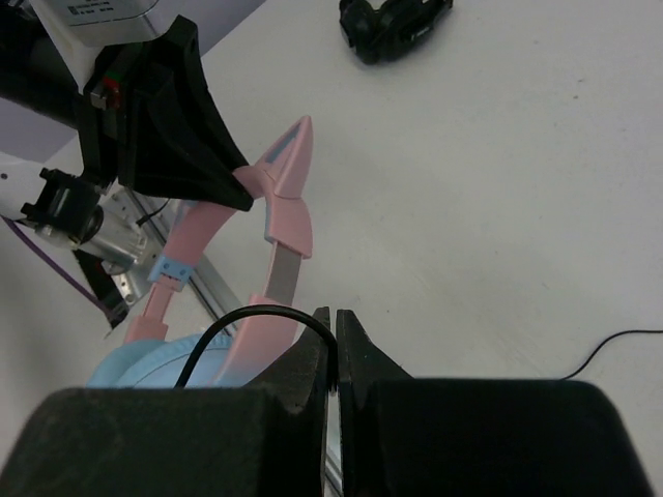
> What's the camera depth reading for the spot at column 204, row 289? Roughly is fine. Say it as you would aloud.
Fifty-five centimetres.
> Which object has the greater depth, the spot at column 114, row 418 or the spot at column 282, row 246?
The spot at column 282, row 246.
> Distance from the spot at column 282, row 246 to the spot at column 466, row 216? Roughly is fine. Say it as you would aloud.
Thirty-three centimetres.
